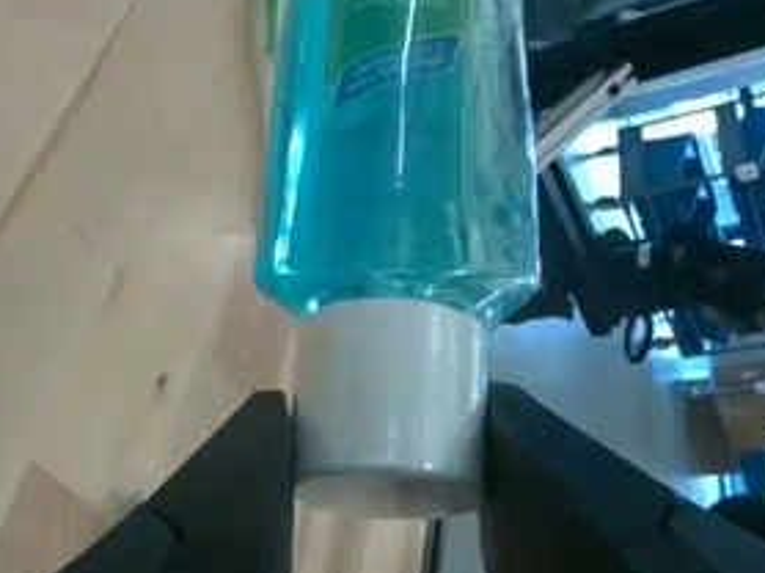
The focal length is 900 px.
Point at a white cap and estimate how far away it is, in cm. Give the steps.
Location: (394, 351)
Endpoints: (390, 298), (390, 516)
Apparent size = 516 - 298 = 218 px
Real size ~ 2.4 cm
Distance = focal length * real size / apparent size = 900 * 2.4 / 218 = 9.9 cm
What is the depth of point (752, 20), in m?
0.571
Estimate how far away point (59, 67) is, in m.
0.274
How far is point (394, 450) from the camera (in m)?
0.093
